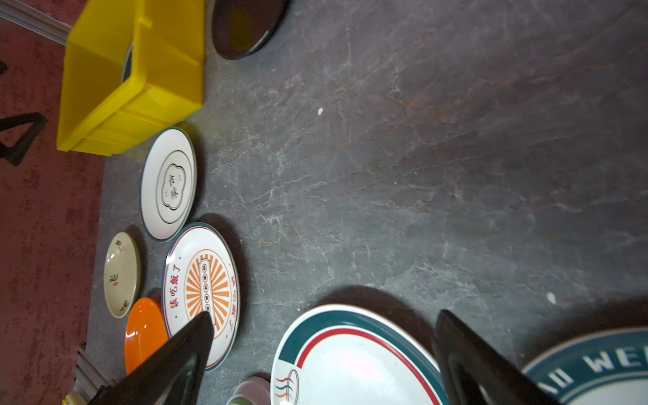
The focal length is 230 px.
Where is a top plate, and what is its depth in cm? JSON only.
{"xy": [167, 191], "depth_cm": 39.6}
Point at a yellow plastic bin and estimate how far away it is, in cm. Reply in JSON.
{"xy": [113, 113], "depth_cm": 34.0}
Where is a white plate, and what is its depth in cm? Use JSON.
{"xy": [347, 357], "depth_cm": 20.9}
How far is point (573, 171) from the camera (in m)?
0.14
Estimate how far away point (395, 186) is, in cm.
20.1
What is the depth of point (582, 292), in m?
0.14
